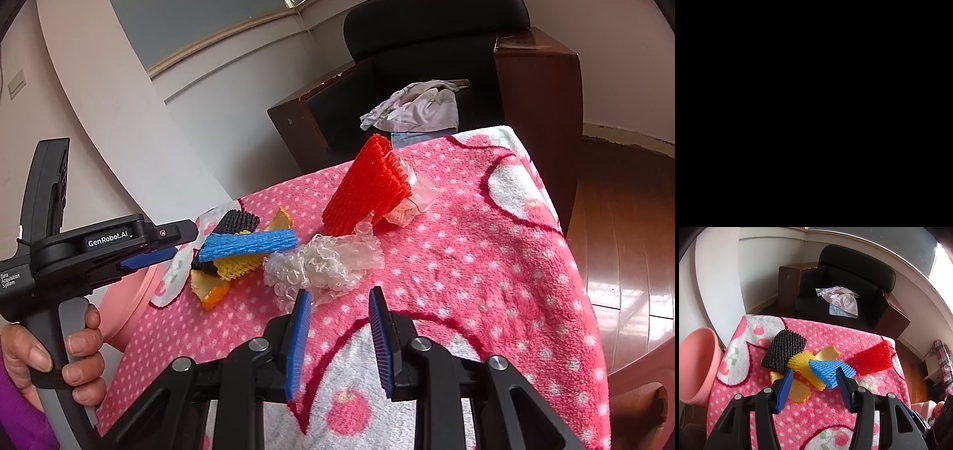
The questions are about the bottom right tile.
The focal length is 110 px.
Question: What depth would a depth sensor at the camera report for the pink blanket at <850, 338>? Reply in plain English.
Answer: Roughly 288 mm from the viewpoint.

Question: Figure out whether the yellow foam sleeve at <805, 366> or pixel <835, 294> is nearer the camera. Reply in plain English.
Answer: The yellow foam sleeve at <805, 366> is nearer the lens.

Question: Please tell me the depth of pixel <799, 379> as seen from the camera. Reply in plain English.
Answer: Pixel <799, 379> sits about 198 mm away.

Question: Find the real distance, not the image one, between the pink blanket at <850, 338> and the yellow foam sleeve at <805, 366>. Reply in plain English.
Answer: Estimated: 169 mm.

